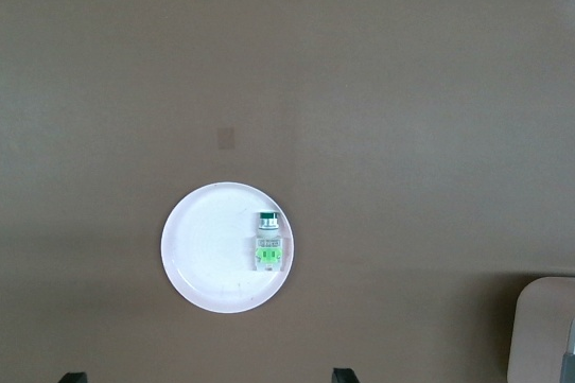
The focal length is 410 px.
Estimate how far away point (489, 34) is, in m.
0.557
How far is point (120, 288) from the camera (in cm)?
59.3
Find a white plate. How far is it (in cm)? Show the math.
Location: (210, 228)
Endpoints: (161, 247), (293, 247)
Span in the image = 293 − 161 = 132 px
Actual span ≈ 18.6 cm
Depth = focal length × actual span ÷ span in the image = 410 × 18.6 ÷ 132 = 57.8 cm
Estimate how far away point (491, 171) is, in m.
0.578
